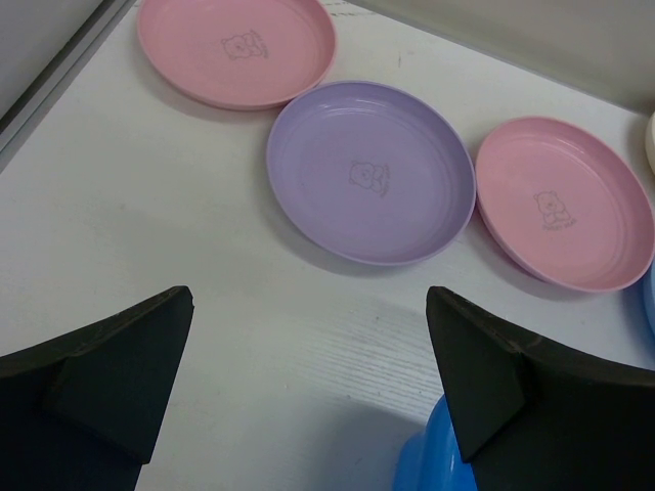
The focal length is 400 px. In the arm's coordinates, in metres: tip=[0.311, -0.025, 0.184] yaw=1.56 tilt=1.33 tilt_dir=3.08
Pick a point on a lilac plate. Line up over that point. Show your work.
Lilac plate: at (372, 174)
Going straight down, the gripper lands at: (279, 369)
Error right in the picture ≈ 0.080 m
Error up in the picture ≈ 0.184 m
Picture right, in the arm's axes = (cos(yaw), sin(yaw)) = (cos(1.56), sin(1.56)) = (0.011, 1.000)
Picture up, in the arm's axes = (-sin(yaw), cos(yaw)) = (-1.000, 0.011)
Move = error right × picture right + error up × picture up = 0.080 × (0.011, 1.000) + 0.184 × (-1.000, 0.011) = (-0.183, 0.082) m
Target = tip + move = (0.311, -0.025) + (-0.183, 0.082) = (0.128, 0.057) m
Distance to move = √((-0.183)² + 0.082²) = 0.201 m
Already lined up (within 0.02 m)? 0.201 ≥ 0.02, so no
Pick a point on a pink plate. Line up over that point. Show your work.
Pink plate: at (247, 55)
Going straight down, the gripper lands at: (279, 369)
Error right in the picture ≈ -0.050 m
Error up in the picture ≈ 0.319 m
Picture right, in the arm's axes = (cos(yaw), sin(yaw)) = (cos(1.56), sin(1.56)) = (0.011, 1.000)
Picture up, in the arm's axes = (-sin(yaw), cos(yaw)) = (-1.000, 0.011)
Move = error right × picture right + error up × picture up = -0.050 × (0.011, 1.000) + 0.319 × (-1.000, 0.011) = (-0.320, -0.046) m
Target = tip + move = (0.311, -0.025) + (-0.320, -0.046) = (-0.009, -0.071) m
Distance to move = √((-0.320)² + (-0.046)²) = 0.323 m
Already lined up (within 0.02 m)? 0.323 ≥ 0.02, so no
